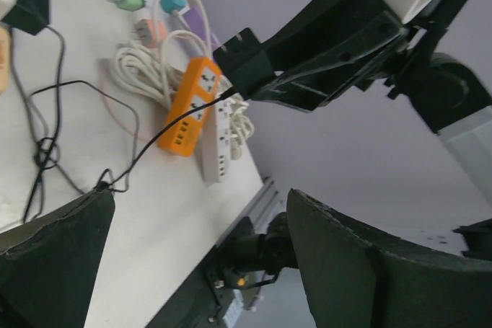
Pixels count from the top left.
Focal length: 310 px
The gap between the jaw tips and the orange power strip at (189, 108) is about 0.35 meters.
